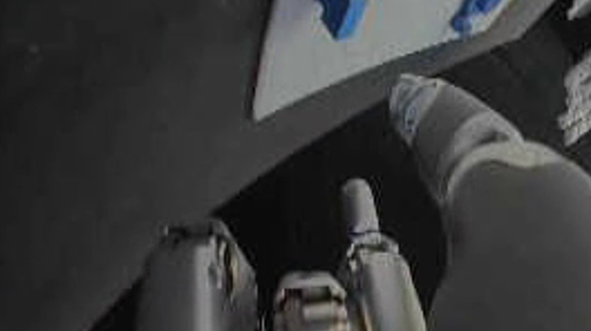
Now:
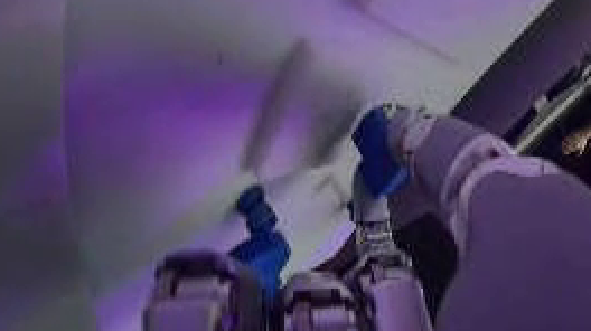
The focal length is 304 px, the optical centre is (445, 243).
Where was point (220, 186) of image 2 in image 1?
out of view
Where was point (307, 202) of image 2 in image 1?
out of view
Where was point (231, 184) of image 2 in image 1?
out of view
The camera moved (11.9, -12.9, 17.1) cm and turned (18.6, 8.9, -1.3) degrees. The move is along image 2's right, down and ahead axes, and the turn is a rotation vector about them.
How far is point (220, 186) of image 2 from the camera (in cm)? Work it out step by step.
Same point in image 1: out of view, so can't triangulate
Estimated depth ≈ 9.9 cm
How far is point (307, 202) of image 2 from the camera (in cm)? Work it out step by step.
Same point in image 1: out of view, so can't triangulate
Estimated depth ≈ 17.8 cm
